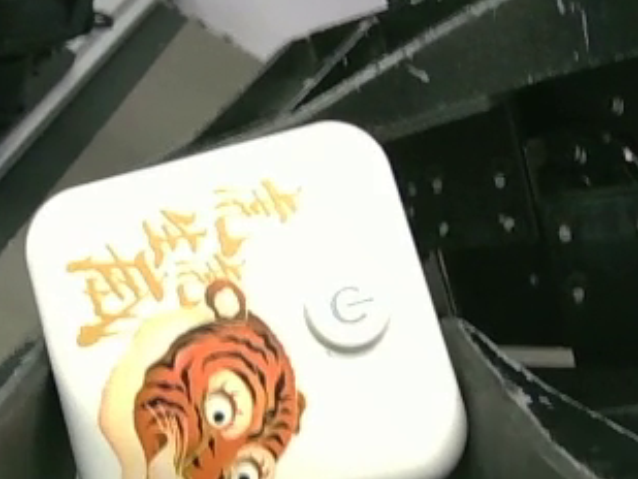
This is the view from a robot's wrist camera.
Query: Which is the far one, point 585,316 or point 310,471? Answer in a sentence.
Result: Comparing how far point 585,316 and point 310,471 are from the camera, the farther is point 585,316.
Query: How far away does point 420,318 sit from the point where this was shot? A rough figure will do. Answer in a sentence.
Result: The camera is separated from point 420,318 by 12 cm.
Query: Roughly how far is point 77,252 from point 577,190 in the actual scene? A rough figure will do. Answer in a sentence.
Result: The Euclidean distance from point 77,252 to point 577,190 measures 11 cm.
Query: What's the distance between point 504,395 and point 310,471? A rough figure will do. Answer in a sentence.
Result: The distance from point 504,395 to point 310,471 is 3 cm.
